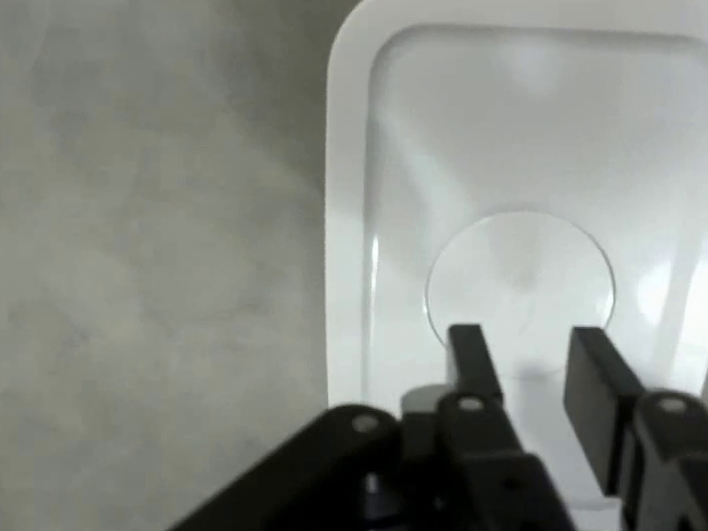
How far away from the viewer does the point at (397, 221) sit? roughly 18.9 centimeters
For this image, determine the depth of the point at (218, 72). roughly 34.7 centimeters
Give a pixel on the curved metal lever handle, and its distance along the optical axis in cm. can't see any curved metal lever handle
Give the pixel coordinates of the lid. (538, 110)
